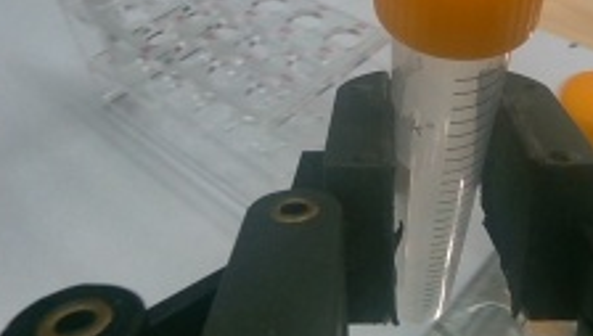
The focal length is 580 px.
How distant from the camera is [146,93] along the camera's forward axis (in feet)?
1.04

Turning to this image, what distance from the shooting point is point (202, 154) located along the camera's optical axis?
1.037 feet

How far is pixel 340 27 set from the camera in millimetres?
265

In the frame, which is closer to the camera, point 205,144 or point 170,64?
point 170,64

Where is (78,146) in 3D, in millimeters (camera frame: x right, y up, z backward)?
(-116, 12, -334)

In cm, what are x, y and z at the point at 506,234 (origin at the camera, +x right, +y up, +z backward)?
(3.2, -1.0, -8.4)

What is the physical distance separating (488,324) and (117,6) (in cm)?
22.7

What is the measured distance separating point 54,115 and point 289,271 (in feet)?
1.06

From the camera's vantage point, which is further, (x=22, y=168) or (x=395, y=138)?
(x=22, y=168)

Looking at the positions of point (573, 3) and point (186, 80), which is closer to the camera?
point (186, 80)

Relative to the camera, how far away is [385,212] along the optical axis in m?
0.08

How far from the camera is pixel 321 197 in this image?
0.08 m

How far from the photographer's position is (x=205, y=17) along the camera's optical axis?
0.28 m

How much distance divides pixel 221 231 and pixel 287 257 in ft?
0.72

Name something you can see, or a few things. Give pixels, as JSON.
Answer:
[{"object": "graduated clear tube", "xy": [451, 75]}]

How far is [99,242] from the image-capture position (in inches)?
11.38

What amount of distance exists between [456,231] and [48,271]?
230 mm

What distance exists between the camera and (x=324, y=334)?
56mm
